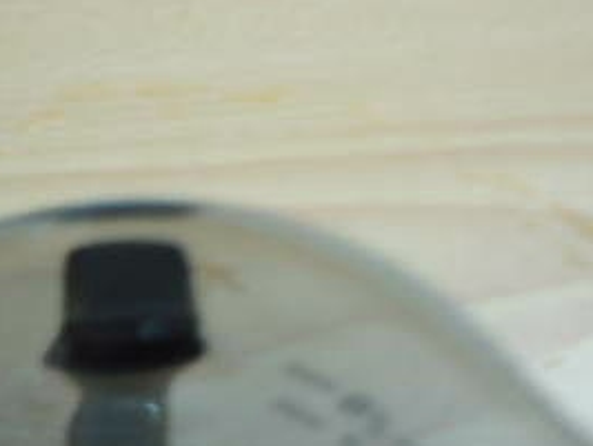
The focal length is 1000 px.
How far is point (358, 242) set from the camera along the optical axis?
168 millimetres

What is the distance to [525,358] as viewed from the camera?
157mm

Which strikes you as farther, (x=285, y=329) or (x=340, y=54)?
(x=340, y=54)

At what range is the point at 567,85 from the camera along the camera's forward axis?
0.209 m

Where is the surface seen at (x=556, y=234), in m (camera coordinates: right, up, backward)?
(0.046, -0.002, -0.178)

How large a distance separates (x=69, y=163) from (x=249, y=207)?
0.103 feet

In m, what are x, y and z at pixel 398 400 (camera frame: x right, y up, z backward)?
(0.015, -0.026, -0.149)

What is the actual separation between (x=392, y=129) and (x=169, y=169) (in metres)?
0.044

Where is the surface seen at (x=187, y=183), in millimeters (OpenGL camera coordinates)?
(-19, 7, -171)

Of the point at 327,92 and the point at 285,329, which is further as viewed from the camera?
the point at 327,92

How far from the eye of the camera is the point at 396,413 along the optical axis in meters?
0.147

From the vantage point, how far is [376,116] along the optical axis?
192 mm

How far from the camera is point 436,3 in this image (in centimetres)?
22.3

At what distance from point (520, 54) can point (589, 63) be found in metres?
0.015

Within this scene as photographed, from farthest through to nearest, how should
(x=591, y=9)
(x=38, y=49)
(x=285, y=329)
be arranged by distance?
(x=591, y=9)
(x=38, y=49)
(x=285, y=329)

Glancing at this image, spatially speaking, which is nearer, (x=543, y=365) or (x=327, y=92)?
(x=543, y=365)

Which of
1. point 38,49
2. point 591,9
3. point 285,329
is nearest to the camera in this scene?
point 285,329

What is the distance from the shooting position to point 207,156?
0.580 ft

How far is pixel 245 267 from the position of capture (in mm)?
161

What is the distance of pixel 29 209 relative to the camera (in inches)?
6.35

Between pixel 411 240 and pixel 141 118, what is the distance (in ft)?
0.175

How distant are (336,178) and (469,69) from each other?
0.155ft

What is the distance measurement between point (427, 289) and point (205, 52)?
6.8 centimetres
